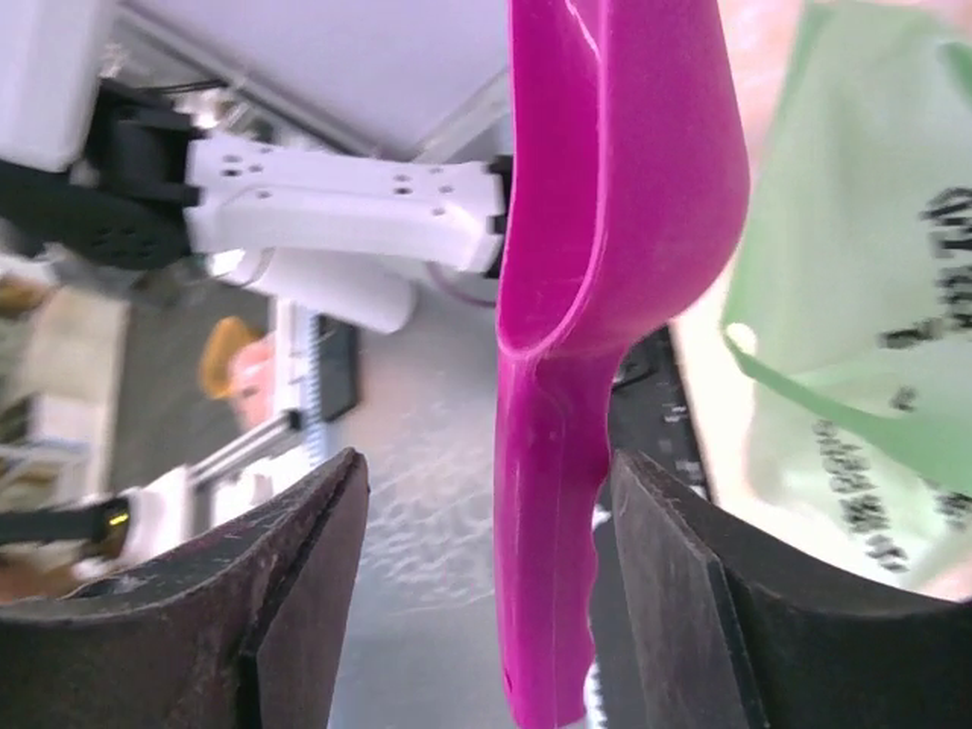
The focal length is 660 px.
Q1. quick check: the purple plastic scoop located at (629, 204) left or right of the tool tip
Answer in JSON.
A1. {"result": "right"}

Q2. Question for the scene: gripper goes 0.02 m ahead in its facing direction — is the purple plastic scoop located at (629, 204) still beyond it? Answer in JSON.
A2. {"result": false}

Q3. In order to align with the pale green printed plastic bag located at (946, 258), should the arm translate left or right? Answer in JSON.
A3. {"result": "right"}

